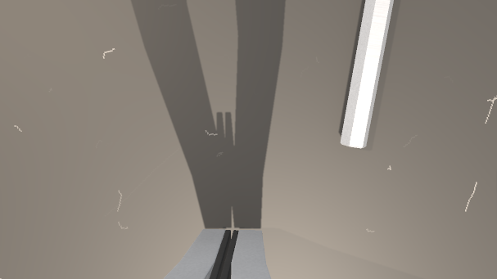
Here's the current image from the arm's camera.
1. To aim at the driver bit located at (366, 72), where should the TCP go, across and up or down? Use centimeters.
Right 4.7cm / up 6.2cm.
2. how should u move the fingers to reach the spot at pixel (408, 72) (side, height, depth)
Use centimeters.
Right 6.5cm / up 6.3cm / forward 1.0cm.
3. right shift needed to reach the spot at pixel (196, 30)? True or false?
False.
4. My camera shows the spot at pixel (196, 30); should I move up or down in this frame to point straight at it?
Up.
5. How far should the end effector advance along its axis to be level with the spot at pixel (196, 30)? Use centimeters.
~0.8cm.
